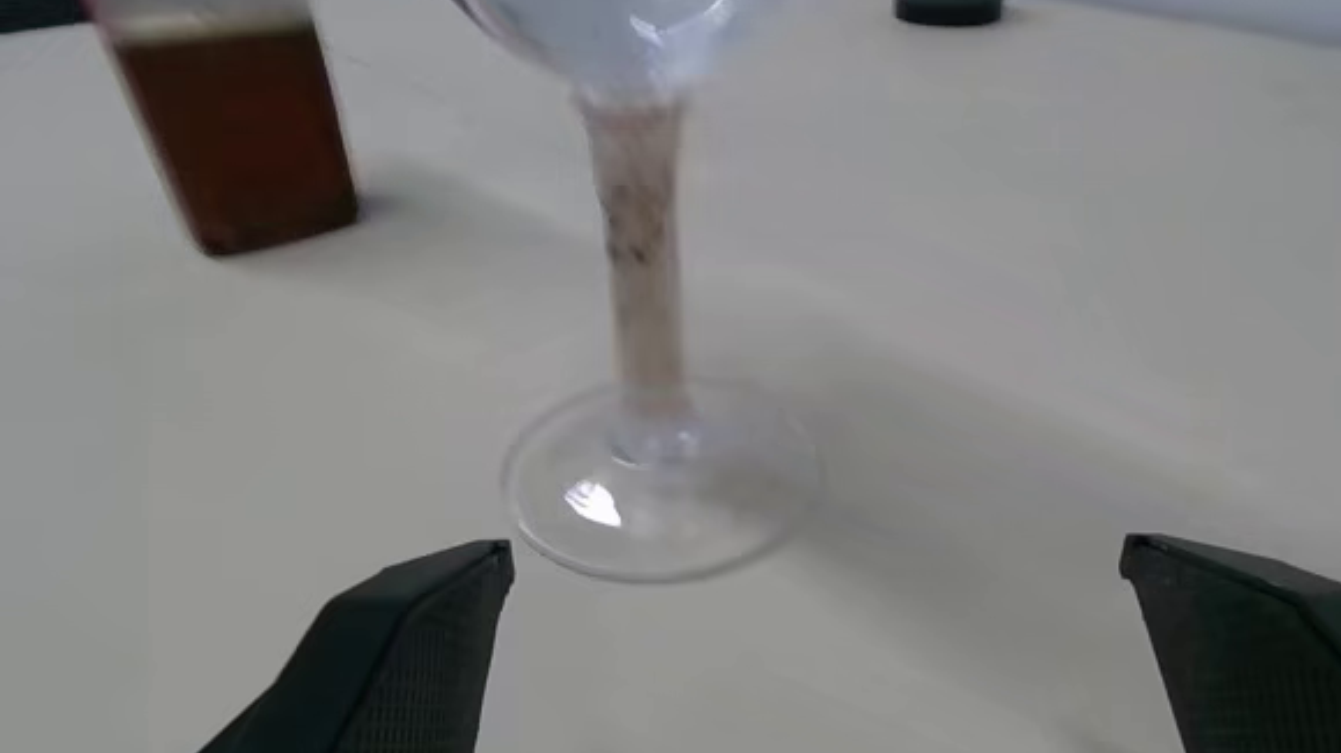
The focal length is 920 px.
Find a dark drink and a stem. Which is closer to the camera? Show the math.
Dark drink: pixel (235, 100), depth ≈ 27.0 cm
Stem: pixel (635, 140), depth ≈ 14.1 cm
Depths: 14.1 < 27.0
Answer: stem
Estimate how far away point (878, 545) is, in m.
0.180
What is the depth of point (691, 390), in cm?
22.3
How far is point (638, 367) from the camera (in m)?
0.177
